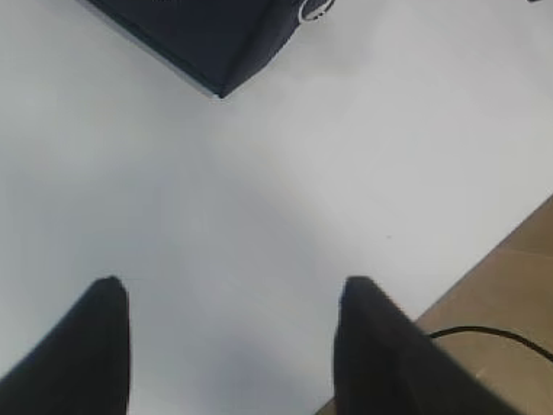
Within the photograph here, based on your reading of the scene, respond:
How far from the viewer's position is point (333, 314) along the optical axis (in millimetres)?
417

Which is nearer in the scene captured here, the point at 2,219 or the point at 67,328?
the point at 67,328

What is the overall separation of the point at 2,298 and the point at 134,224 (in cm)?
8.0

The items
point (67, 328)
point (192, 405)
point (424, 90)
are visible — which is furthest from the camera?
point (424, 90)

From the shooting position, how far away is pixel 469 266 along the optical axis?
0.45m

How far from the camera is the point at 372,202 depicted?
447 millimetres

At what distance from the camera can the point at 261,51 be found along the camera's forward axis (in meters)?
0.40

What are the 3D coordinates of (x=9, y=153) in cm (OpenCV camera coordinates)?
(-15.2, -3.1, 39.6)

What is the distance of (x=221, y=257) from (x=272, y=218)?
0.130ft

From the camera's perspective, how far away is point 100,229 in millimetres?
396

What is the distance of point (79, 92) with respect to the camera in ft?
1.38

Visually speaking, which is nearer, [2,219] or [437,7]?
[2,219]

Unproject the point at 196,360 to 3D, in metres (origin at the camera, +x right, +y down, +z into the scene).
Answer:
(-0.043, 0.081, 0.387)

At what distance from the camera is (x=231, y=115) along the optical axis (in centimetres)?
44.1

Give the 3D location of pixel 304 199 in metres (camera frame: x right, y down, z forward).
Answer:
(0.017, -0.005, 0.435)

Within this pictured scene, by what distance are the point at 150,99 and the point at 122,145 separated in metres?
0.04

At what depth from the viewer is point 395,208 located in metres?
0.45

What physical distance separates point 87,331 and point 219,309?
306 mm

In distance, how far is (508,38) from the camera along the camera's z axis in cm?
52.0

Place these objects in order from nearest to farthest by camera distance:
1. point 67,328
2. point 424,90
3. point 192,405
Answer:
1. point 67,328
2. point 192,405
3. point 424,90

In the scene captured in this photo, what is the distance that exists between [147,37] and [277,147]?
0.10 meters

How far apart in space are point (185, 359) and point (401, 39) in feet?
0.86

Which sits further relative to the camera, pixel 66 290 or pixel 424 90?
pixel 424 90
